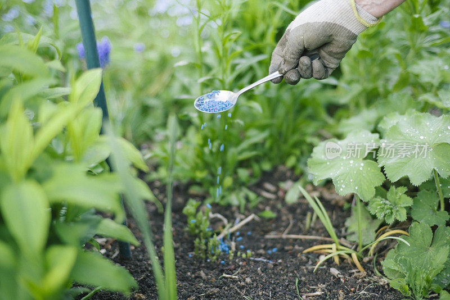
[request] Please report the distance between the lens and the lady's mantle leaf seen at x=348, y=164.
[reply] 56 cm
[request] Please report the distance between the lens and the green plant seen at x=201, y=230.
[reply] 62 cm
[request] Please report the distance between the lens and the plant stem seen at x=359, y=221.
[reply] 54 cm
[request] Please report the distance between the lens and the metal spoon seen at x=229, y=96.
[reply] 57 cm
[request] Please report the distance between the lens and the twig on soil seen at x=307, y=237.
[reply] 60 cm
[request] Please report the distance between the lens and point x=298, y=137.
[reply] 75 cm
